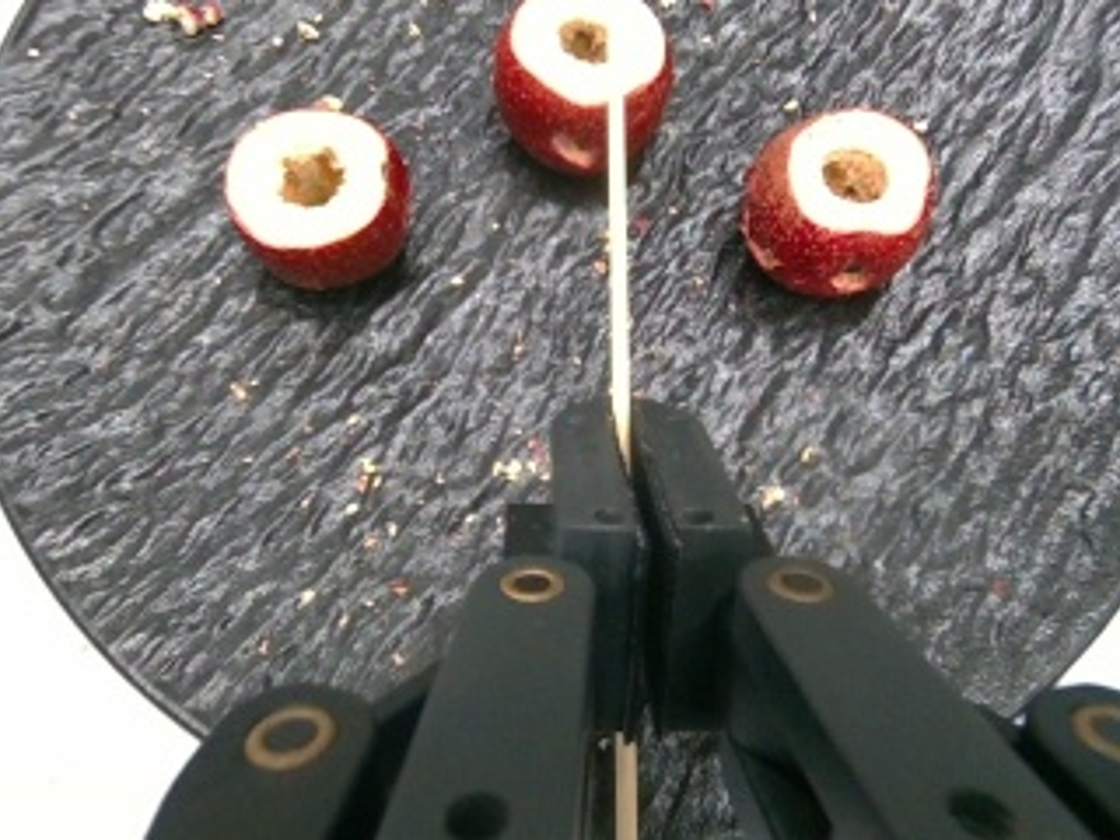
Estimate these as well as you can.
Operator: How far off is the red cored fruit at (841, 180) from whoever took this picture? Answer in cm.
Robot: 12.6
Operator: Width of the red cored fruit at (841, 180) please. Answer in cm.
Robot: 2.9
